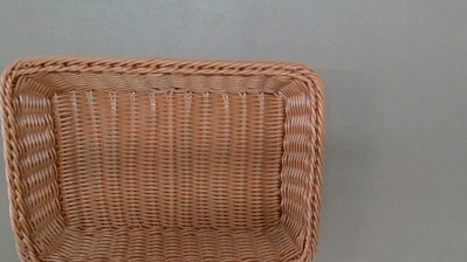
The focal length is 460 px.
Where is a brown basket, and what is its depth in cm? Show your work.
Pixel: (150, 165)
Endpoints: (7, 166), (321, 166)
Apparent size = 321 − 7 = 314 px
Physical size ≈ 34.1 cm
Depth = focal length × physical size / apparent size = 460 × 34.1 / 314 = 50.0 cm
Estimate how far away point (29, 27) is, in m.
0.512
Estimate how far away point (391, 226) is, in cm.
59.1
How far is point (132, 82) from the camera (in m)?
0.503
